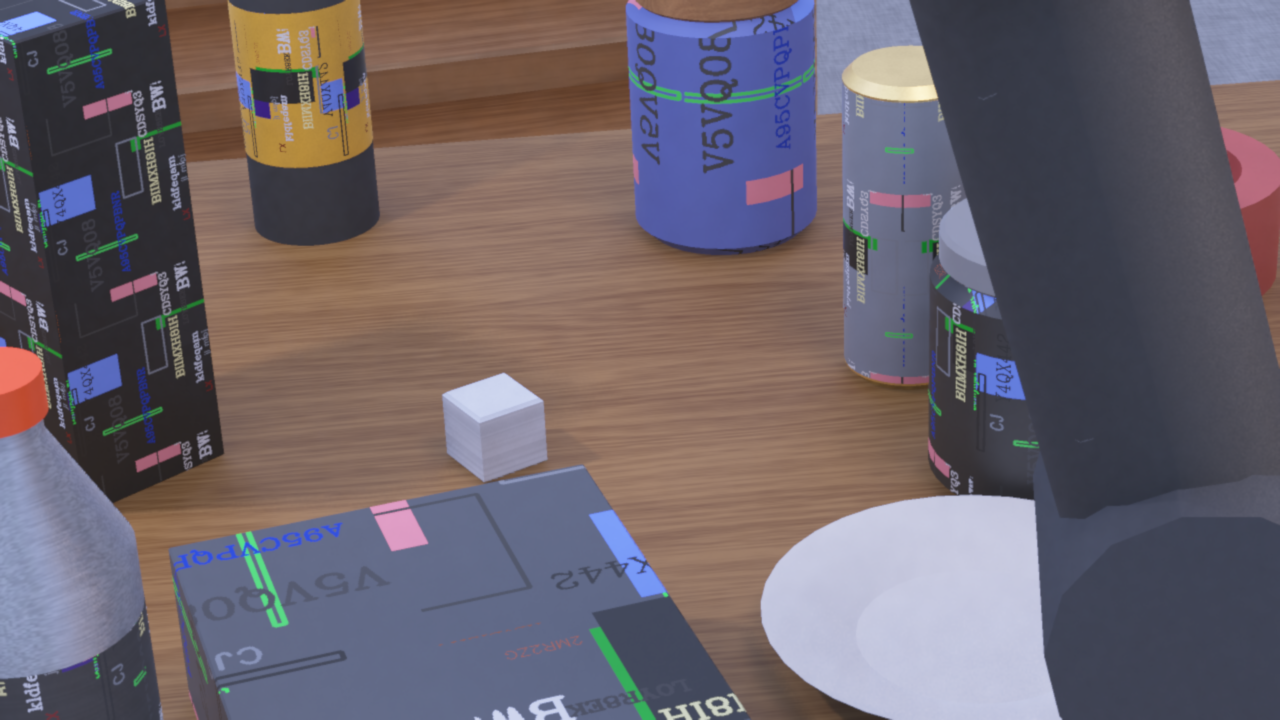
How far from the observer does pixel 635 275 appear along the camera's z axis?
1.218m

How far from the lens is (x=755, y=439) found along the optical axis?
1079mm

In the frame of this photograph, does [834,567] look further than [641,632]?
Yes

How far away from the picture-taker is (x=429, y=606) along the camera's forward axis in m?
0.864

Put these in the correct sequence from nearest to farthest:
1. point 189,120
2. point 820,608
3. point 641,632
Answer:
point 641,632
point 820,608
point 189,120

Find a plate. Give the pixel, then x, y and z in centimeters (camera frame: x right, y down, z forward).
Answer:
[918, 610], at (9.9, 8.9, 95.5)

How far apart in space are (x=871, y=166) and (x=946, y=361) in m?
0.102

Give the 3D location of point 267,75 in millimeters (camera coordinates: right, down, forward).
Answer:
(-170, -130, 1224)

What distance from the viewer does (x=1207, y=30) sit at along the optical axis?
3186mm

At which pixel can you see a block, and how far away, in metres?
(495, 427), 1.048 metres

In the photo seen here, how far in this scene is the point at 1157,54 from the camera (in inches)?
25.43

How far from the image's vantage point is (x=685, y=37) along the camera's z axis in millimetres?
1181

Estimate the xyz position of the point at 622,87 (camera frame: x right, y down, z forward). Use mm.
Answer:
(-18, -277, 2736)

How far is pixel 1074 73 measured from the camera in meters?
0.640

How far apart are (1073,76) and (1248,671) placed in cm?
16.8

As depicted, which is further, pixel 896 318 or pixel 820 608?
pixel 896 318

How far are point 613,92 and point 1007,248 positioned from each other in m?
2.069

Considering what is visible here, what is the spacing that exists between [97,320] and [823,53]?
2220 mm

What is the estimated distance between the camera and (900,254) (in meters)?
1.078
